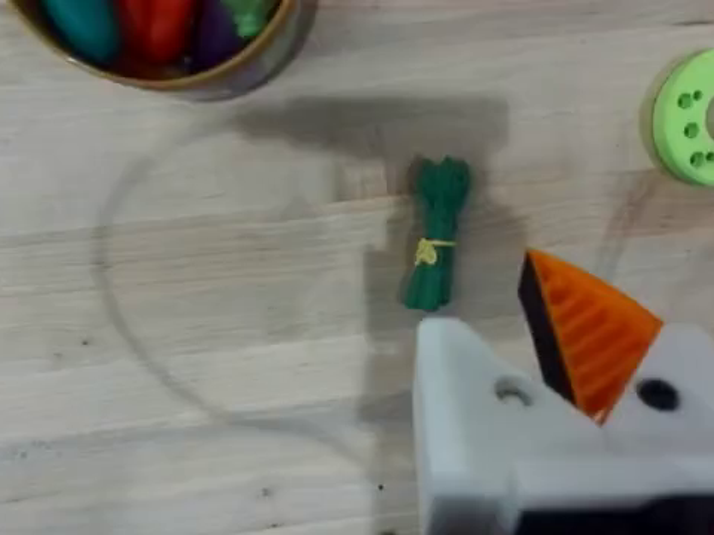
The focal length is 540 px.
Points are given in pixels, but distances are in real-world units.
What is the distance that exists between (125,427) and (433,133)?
0.945 ft

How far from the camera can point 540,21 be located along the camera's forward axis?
36.3cm

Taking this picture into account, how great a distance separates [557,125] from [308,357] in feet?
0.768

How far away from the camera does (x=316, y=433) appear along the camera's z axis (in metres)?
0.377

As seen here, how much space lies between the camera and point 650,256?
0.370 meters

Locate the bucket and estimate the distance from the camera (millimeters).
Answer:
(244, 67), 287 millimeters

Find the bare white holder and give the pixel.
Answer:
[466, 401]

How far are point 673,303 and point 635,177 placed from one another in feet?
0.309

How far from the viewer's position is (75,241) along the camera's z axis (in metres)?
0.371

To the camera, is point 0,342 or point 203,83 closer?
point 203,83

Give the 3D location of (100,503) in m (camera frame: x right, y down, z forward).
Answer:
(-0.173, 0.160, 0.378)

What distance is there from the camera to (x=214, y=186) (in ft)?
1.210

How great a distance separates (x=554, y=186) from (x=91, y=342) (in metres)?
0.330

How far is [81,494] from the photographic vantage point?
0.378m

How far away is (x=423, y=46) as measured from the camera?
0.364 metres

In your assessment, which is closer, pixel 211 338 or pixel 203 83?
pixel 203 83

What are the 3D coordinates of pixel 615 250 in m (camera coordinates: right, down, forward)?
(0.182, -0.012, 0.370)

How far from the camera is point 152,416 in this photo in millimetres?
376

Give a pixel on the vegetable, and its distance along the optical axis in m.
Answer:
(438, 235), 0.345 m
